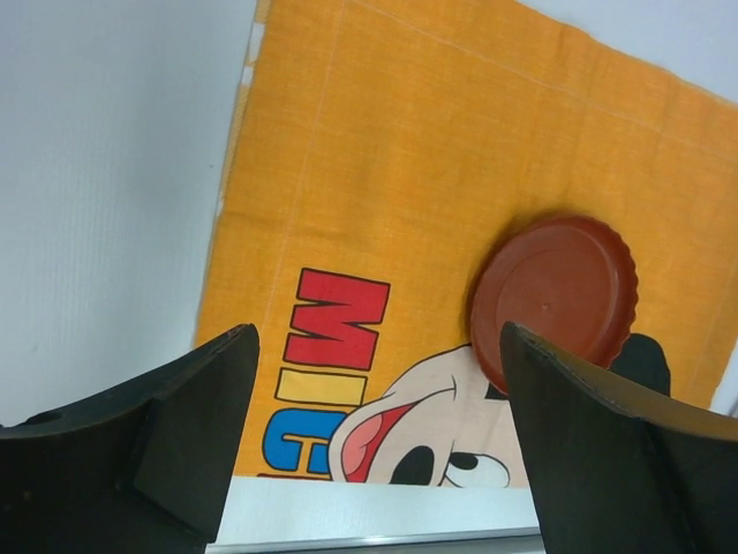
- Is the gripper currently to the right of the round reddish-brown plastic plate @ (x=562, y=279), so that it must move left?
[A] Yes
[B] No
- [B]
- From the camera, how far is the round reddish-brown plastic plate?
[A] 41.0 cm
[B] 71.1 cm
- [A]
